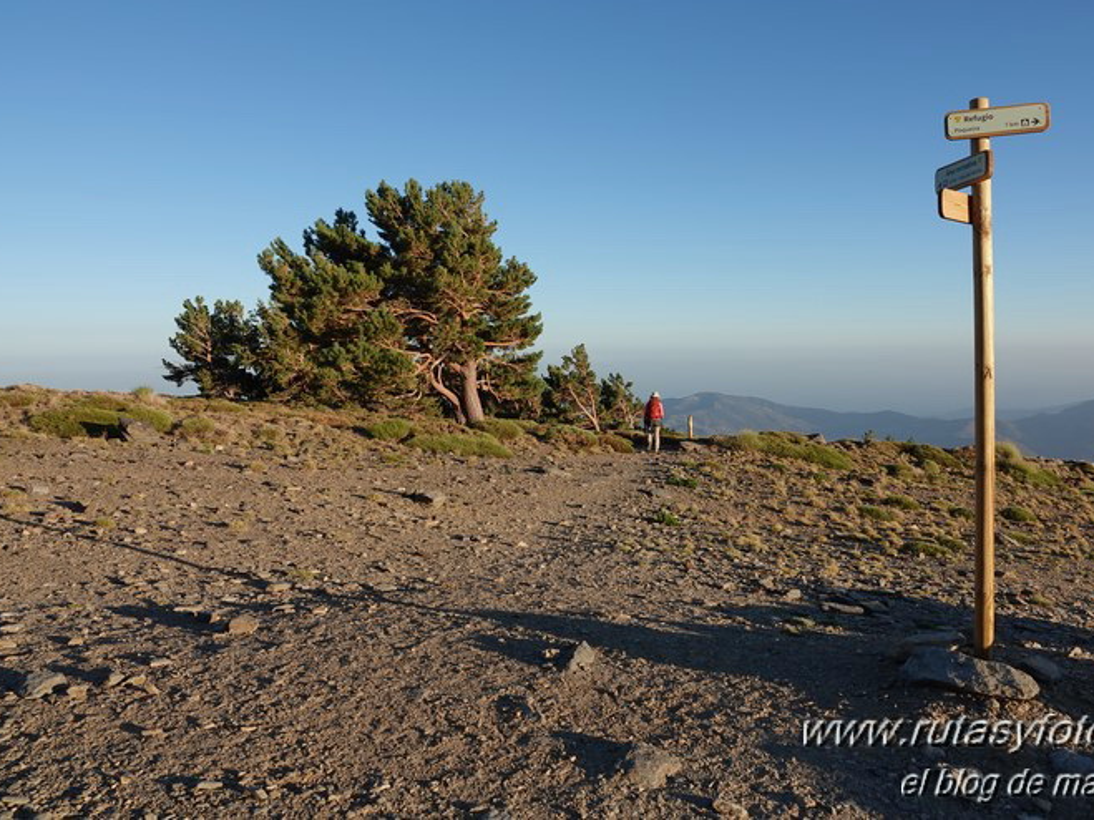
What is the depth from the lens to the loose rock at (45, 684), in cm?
511.7
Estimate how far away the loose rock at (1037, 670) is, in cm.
560.5
